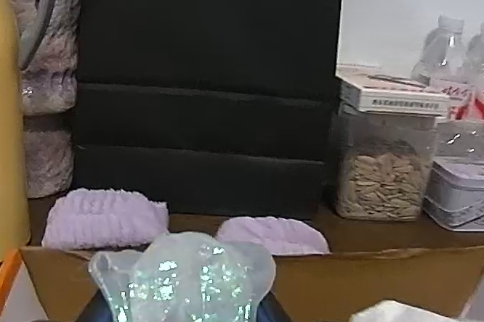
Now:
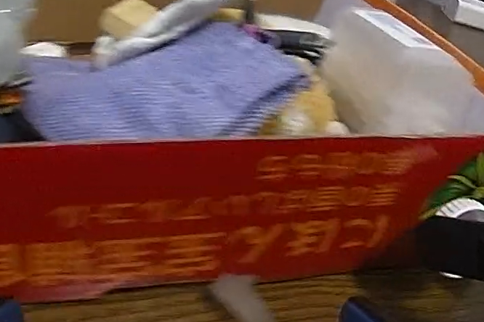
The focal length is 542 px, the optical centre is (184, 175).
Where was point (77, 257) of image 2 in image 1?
out of view
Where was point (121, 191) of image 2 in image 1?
out of view
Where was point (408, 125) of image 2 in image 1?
out of view
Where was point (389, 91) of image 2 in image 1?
out of view
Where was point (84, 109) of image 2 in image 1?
out of view
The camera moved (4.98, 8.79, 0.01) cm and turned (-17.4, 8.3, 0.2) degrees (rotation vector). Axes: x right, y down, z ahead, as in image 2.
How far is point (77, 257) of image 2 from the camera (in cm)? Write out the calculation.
In image 1: out of view, so can't triangulate
Estimated depth ≈ 17.2 cm
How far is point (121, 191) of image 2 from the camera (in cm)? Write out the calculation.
In image 1: out of view, so can't triangulate
Estimated depth ≈ 15.8 cm
